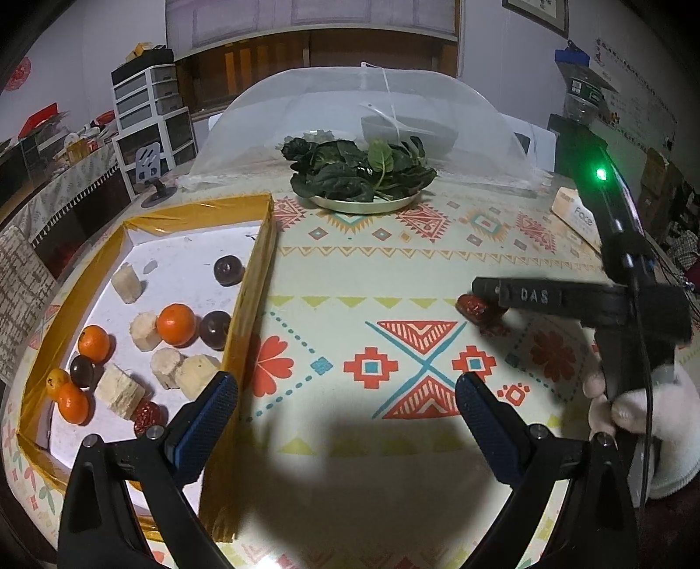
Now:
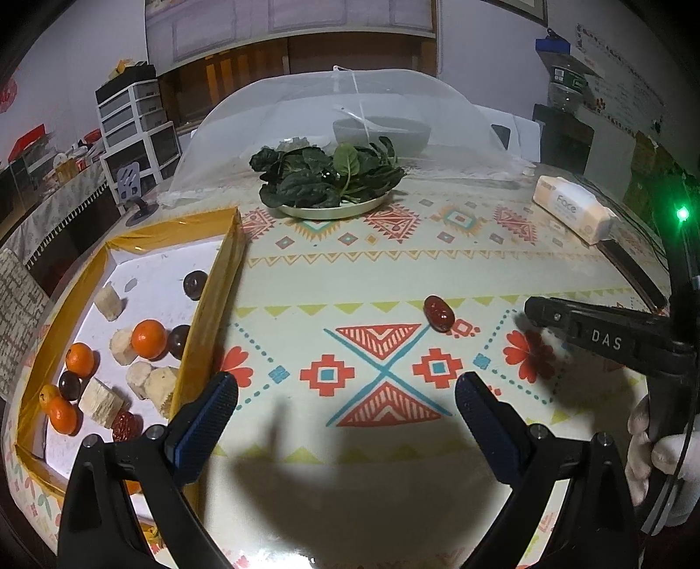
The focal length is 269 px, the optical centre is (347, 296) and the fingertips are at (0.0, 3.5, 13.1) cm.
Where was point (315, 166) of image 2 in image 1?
[351, 160]
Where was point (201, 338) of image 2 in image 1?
[241, 325]
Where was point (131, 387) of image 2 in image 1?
[157, 375]
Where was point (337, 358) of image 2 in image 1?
[380, 351]
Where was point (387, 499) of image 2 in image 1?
[431, 489]
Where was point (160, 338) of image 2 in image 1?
[189, 323]
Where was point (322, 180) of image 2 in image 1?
[357, 174]
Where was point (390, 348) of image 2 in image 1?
[431, 343]
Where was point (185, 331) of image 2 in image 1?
[221, 318]
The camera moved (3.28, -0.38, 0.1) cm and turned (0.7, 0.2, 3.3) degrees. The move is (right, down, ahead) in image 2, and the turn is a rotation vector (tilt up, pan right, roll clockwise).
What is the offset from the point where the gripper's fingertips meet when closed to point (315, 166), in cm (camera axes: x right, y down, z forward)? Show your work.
Same point in image 1: (351, 160)
Lens distortion: too large to triangulate
Depth by eye ≈ 29.9 cm
Right of the camera ≈ -3.9 cm
Down from the camera ≈ -15.9 cm
Offset = (right, down, depth) - fingertips = (-3.9, -15.9, 29.9) - (0.0, 3.5, 13.1) = (-3.9, -19.4, 16.8) cm
Between the fingers? no
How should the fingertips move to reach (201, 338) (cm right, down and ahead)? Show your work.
Same point in image 1: (241, 325)
Lens distortion: too large to triangulate
Depth by eye ≈ 16.7 cm
Right of the camera ≈ -10.2 cm
Down from the camera ≈ 2.9 cm
Offset = (right, down, depth) - fingertips = (-10.2, 2.9, 16.7) - (0.0, 3.5, 13.1) = (-10.2, -0.6, 3.6) cm
Between the fingers? no
